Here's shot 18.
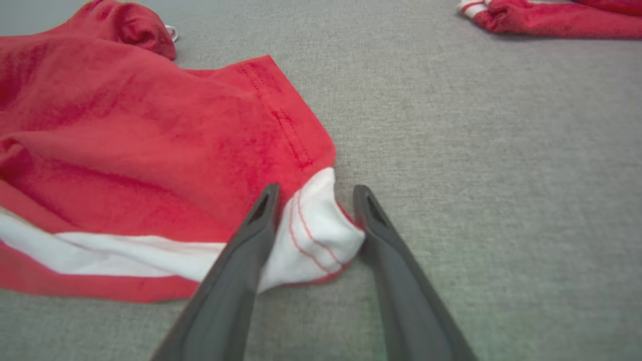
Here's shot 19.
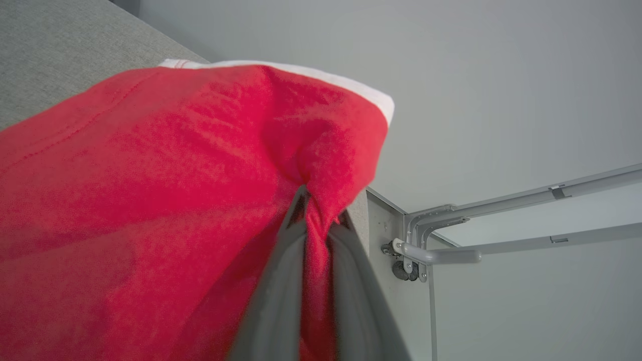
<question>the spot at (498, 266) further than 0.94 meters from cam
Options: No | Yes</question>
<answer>No</answer>
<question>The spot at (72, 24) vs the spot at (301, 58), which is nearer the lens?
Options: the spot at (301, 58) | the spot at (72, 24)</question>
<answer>the spot at (72, 24)</answer>
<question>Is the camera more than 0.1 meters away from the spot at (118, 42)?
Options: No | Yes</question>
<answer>Yes</answer>
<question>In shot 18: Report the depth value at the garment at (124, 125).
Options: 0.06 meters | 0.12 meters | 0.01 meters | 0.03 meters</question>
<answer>0.12 meters</answer>
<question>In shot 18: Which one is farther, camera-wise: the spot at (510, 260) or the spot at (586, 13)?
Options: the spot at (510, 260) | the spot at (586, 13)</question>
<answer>the spot at (586, 13)</answer>
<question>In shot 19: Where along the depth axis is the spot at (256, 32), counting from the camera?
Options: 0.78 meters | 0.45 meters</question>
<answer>0.45 meters</answer>
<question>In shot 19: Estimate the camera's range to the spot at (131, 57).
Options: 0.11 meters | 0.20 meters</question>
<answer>0.20 meters</answer>
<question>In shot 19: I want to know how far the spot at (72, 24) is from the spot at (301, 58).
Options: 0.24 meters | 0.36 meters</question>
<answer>0.36 meters</answer>
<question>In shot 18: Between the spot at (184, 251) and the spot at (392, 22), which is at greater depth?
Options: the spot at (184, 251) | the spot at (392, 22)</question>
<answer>the spot at (392, 22)</answer>
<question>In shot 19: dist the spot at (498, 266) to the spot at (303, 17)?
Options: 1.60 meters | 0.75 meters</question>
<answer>0.75 meters</answer>
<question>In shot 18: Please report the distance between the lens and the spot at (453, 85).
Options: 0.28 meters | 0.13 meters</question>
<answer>0.13 meters</answer>
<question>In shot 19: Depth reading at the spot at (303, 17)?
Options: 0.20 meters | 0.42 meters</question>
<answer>0.42 meters</answer>
